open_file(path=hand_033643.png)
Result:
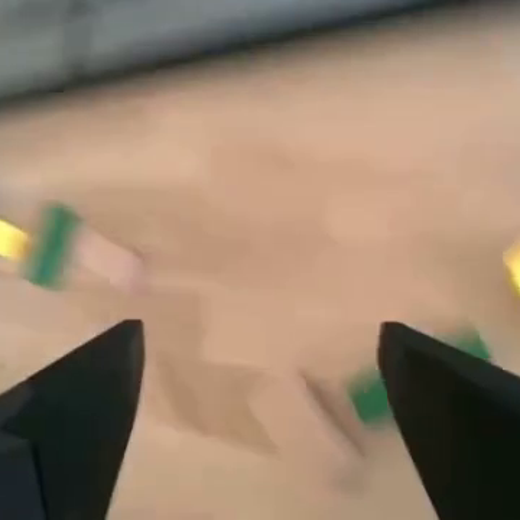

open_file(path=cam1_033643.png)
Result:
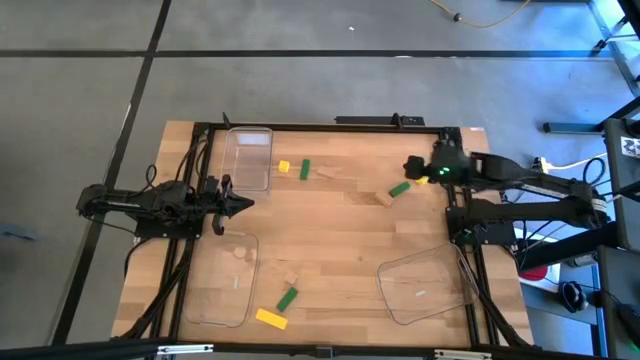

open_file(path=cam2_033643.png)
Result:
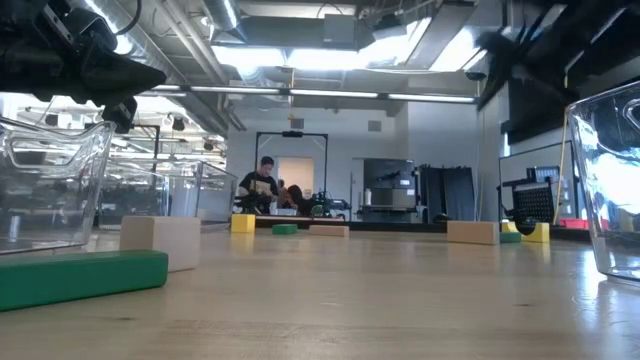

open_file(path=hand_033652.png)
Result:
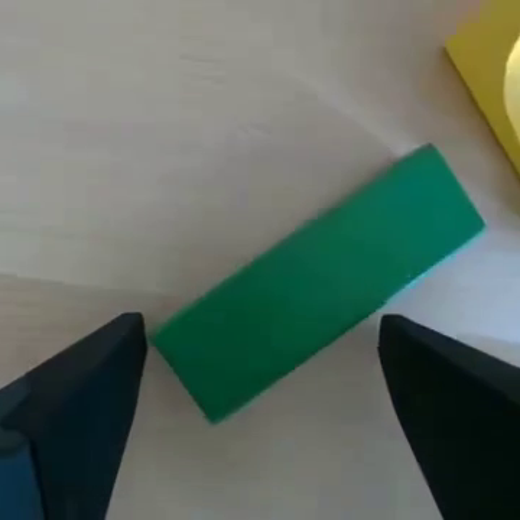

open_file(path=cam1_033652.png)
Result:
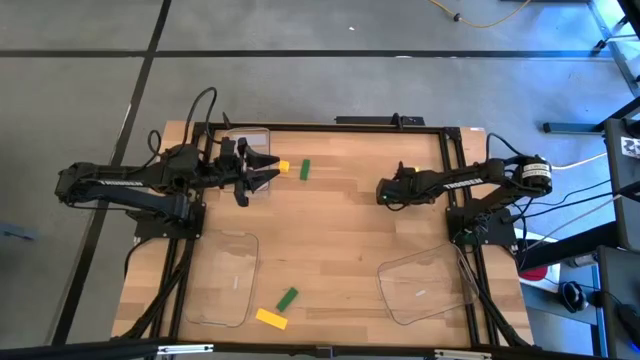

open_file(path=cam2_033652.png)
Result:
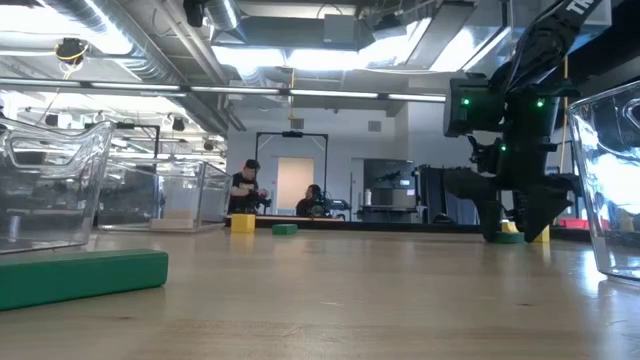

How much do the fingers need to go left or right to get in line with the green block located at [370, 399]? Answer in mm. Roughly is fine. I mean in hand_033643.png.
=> 70 right
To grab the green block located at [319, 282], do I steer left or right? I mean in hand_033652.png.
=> right
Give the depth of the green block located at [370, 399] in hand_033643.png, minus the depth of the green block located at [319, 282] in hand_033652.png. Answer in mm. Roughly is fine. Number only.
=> 151
